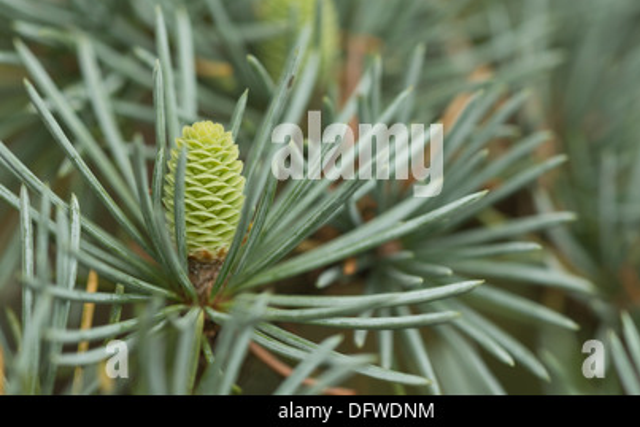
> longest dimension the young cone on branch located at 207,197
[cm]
2.0 cm
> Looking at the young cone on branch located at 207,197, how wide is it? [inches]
0.4 in
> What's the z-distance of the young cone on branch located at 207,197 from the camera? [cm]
13.1 cm
